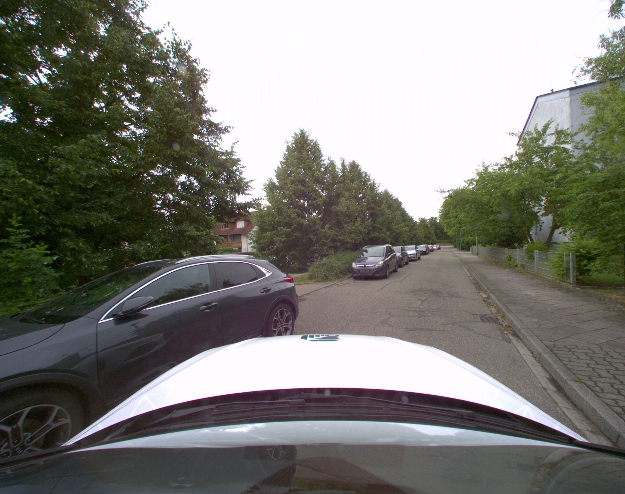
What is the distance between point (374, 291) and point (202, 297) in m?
6.10

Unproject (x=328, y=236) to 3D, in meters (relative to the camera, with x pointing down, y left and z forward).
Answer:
(-0.57, -0.69, 14.42)

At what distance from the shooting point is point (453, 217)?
56.5ft

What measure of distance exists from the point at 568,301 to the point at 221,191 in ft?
32.7

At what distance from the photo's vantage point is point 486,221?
49.4ft

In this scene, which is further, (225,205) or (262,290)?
(225,205)

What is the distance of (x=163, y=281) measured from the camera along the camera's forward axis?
3546 millimetres

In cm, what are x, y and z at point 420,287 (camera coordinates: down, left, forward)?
(146, -363, 818)

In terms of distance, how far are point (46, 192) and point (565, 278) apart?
1242 centimetres

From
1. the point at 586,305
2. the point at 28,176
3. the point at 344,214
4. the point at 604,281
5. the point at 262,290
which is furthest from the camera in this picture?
the point at 344,214

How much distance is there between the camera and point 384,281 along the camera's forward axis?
10.1m

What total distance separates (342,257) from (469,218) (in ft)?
29.3

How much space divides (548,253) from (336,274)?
25.7ft

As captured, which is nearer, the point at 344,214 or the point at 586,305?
the point at 586,305

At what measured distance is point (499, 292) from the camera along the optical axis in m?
6.68

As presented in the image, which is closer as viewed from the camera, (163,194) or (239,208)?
(163,194)

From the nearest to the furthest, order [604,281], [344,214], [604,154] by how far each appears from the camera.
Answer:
[604,154], [604,281], [344,214]

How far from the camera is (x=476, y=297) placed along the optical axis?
687 cm

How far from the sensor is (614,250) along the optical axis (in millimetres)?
5363

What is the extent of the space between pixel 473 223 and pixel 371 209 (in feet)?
32.7

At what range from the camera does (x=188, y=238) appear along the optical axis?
6.42m

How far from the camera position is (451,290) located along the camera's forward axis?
779cm

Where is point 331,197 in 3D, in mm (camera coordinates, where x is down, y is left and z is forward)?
(-3133, -987, 15435)
